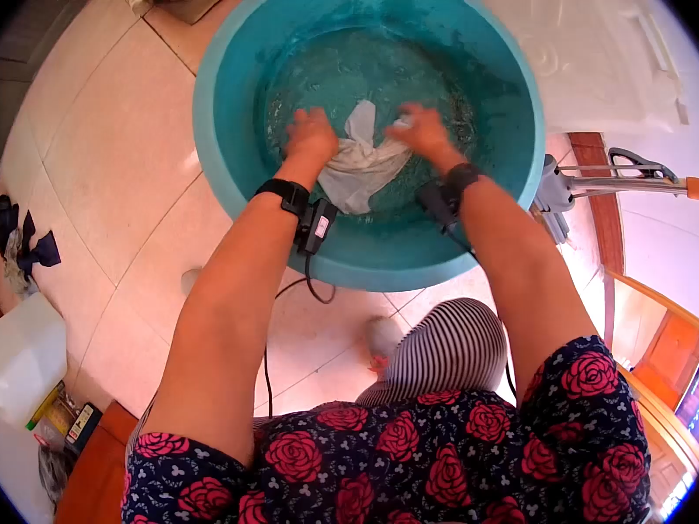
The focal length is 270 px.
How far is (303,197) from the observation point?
28.3 centimetres

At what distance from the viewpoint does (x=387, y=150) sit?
0.466 m

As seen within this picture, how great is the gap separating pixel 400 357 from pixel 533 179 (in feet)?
1.159

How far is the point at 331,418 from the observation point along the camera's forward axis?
20.6 centimetres

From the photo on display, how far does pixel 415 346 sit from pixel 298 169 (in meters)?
0.252

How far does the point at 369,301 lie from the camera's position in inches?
22.80

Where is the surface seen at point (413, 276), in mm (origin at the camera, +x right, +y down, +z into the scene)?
(89, 20, 370)

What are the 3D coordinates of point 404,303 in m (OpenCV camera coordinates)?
(0.125, 0.094, 0.597)

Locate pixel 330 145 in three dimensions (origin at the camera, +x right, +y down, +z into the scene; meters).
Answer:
(-0.025, -0.149, 0.322)

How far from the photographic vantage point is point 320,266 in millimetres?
338

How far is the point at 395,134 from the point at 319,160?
0.205 metres

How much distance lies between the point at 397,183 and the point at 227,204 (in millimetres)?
314

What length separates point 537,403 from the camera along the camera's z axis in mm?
142

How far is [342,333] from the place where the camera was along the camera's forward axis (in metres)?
0.592

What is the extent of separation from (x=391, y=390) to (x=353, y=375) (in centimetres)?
30.3

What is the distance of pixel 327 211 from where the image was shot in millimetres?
321

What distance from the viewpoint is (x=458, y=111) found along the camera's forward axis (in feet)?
1.489
